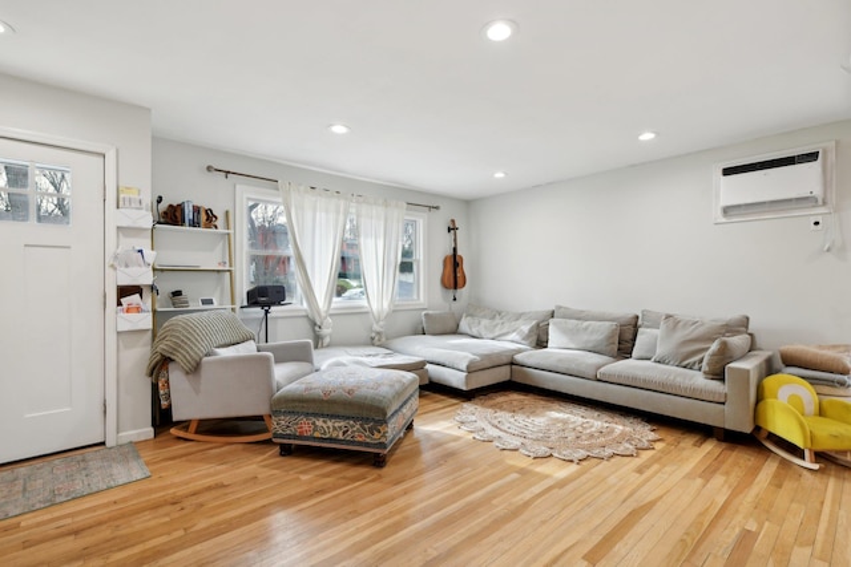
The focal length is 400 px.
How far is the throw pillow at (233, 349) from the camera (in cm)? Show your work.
Edges: (208, 353), (256, 346)
True size: about 39.3 cm
Size in pixels = sqrt((256 - 208)^2 + (353 - 346)^2) = 49 px
Depth = focal length * true size / size in pixels = 400 * 39.3 / 49 = 320.8 cm
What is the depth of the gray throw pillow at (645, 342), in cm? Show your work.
Edges: (648, 328), (642, 359)
True size: about 31.1 cm
Size in pixels = sqrt((648 - 642)^2 + (359 - 328)^2) = 32 px
Depth = focal length * true size / size in pixels = 400 * 31.1 / 32 = 388.8 cm
